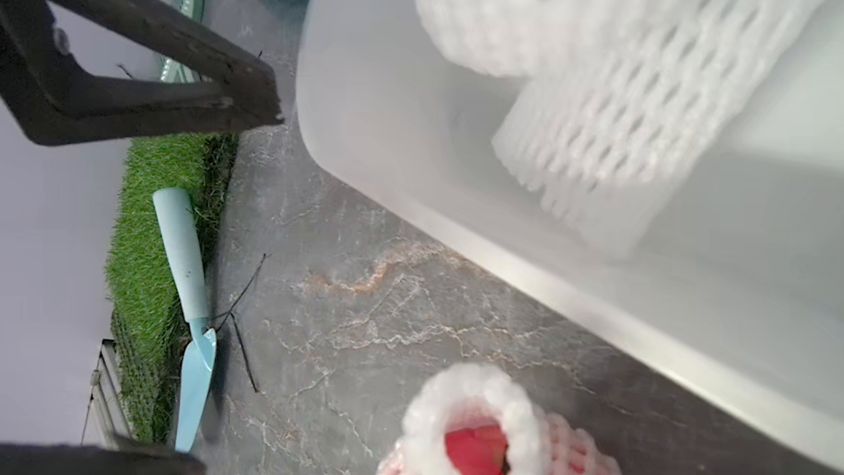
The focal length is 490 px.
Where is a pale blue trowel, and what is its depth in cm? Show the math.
Location: (173, 199)
Opposite edges: (177, 187), (198, 426)
Span in pixels = sqrt((198 - 177)**2 + (426 - 187)**2) = 240 px
Actual span ~ 17.7 cm
Distance from the camera = focal length * actual span / span in pixels = 490 * 17.7 / 240 = 36.1 cm
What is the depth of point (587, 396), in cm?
16.4
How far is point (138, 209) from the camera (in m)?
0.503
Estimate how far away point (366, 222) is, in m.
0.263
